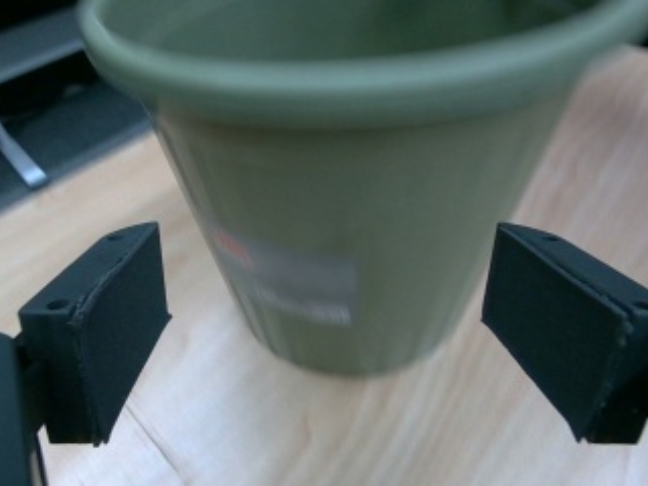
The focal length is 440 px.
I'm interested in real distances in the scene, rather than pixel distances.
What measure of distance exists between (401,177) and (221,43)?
165mm

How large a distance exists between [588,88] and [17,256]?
59.0 cm

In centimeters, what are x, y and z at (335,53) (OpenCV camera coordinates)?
(0.7, -12.5, 29.1)

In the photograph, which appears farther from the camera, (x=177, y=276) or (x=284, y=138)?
(x=177, y=276)

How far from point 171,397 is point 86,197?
235 mm

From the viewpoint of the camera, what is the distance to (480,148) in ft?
0.481

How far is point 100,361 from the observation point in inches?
2.67

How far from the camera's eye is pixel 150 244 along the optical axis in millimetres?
88

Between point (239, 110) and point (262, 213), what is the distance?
0.049 metres

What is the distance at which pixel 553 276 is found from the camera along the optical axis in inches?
3.25

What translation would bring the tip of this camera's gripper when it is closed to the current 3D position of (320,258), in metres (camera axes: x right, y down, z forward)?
(-0.003, 0.000, 0.066)

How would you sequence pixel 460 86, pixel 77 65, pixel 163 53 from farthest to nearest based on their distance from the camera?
pixel 77 65 > pixel 163 53 > pixel 460 86

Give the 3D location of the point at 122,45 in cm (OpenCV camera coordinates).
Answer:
(-6.8, -6.6, 14.1)

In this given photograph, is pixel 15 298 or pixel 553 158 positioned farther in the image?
pixel 553 158

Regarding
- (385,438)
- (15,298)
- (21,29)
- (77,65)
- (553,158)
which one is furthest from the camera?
(77,65)

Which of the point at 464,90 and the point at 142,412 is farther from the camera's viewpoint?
the point at 142,412

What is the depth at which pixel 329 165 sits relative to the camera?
141 mm

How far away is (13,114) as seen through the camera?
1782mm

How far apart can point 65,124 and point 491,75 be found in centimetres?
207.7

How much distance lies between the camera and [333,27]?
0.282 meters

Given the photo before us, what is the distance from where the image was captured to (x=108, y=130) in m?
1.739

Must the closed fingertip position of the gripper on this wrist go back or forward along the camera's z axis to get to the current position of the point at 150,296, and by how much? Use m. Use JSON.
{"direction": "back", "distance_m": 0.026}

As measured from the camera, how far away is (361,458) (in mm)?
235

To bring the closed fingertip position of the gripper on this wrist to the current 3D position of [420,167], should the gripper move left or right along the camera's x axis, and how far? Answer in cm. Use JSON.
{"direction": "right", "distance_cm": 2.9}

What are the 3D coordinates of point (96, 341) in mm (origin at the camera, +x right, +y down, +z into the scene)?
(-36, 16, 66)

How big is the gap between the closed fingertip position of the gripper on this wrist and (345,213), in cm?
4.9

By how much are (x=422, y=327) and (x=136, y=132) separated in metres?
1.754
